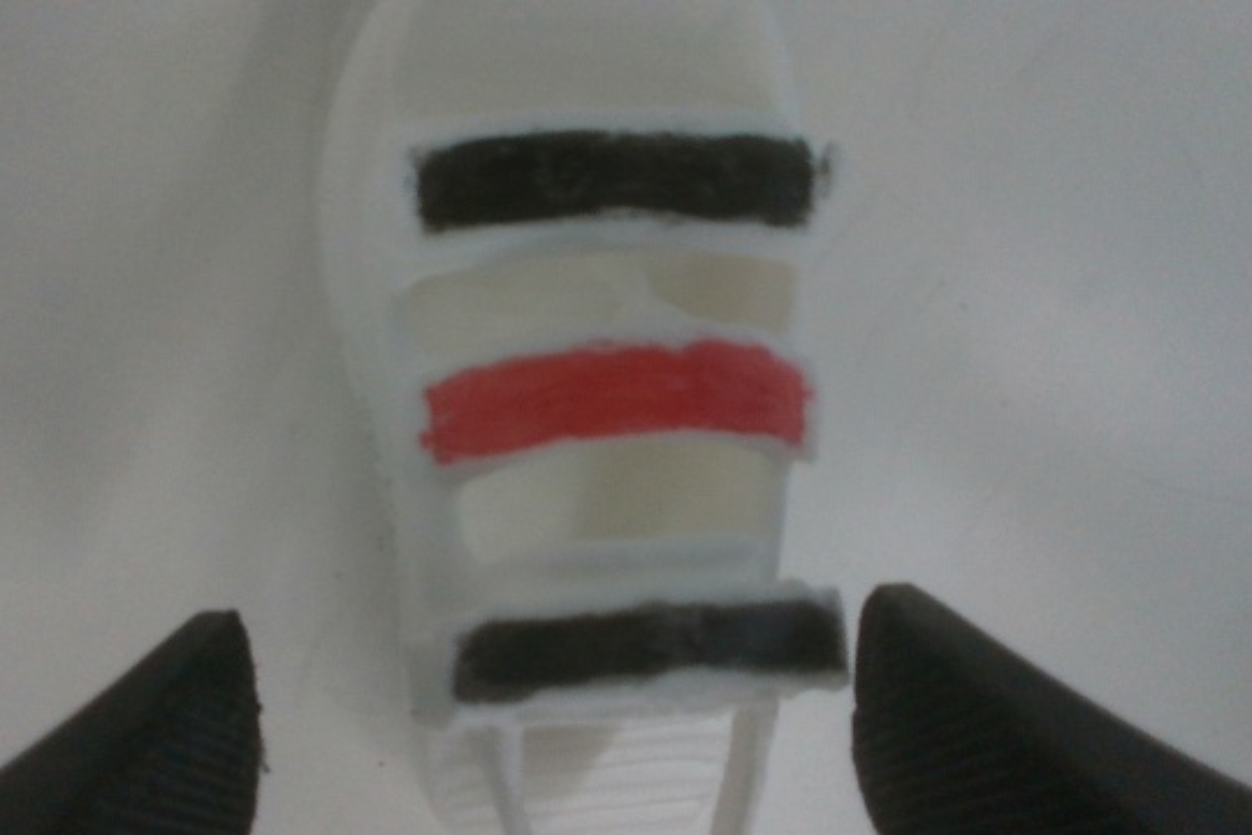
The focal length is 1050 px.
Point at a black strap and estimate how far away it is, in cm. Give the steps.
Position in the image: (613, 179)
Edges: (415, 183), (821, 175)
Apparent size = √((821 − 415)² + (183 − 175)²) = 406 px
Actual size ≈ 4.2 cm
Distance from the camera = focal length × actual size / apparent size = 1050 × 4.2 / 406 = 10.9 cm
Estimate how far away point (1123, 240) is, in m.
0.140
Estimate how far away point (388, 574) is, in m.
0.145
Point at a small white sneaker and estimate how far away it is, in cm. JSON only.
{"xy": [590, 349], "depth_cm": 10.3}
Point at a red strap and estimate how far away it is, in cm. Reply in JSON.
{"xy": [613, 400], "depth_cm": 10.4}
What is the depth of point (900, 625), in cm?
10.6
